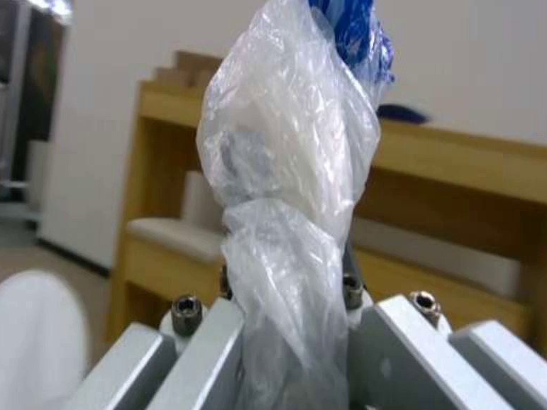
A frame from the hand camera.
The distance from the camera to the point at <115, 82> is 76 in.
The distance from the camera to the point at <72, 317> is 13 in.
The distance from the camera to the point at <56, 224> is 80 in.
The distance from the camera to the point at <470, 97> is 53 in.
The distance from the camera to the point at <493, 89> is 52 in.
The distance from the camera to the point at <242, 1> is 65 in.
